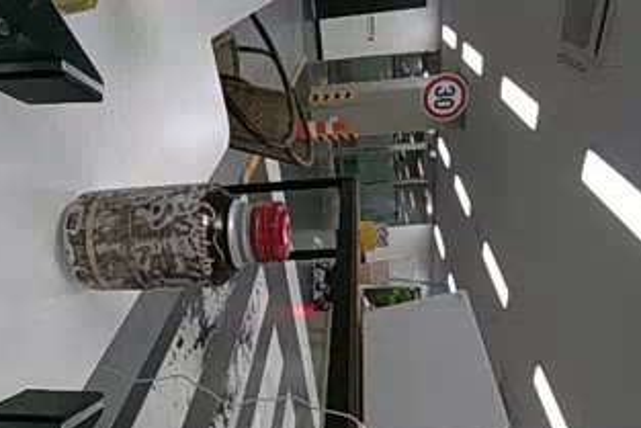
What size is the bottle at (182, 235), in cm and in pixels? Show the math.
True span ≈ 13.5 cm
Edges: (62, 243), (288, 229)
Span in the image = √((288 - 62)² + (243 - 229)²) = 226 px
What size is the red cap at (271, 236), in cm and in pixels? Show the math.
True span ≈ 3.5 cm
Edges: (271, 203), (271, 261)
Span in the image = 261 - 203 = 58 px
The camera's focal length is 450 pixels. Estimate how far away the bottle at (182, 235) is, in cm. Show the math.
Distance from the camera = focal length · true span / span in the image = 450 · 13.5 / 226 = 26.9 cm
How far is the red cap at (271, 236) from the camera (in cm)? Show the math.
Distance from the camera = focal length · true span / span in the image = 450 · 3.5 / 58 = 27.2 cm
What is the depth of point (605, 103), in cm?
317.5
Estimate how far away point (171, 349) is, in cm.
217.4
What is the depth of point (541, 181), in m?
4.430
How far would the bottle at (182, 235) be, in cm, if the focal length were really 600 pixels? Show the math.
Distance from the camera = focal length · true span / span in the image = 600 · 13.5 / 226 = 35.8 cm
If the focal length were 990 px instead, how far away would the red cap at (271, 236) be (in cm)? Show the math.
Distance from the camera = focal length · true span / span in the image = 990 · 3.5 / 58 = 59.7 cm
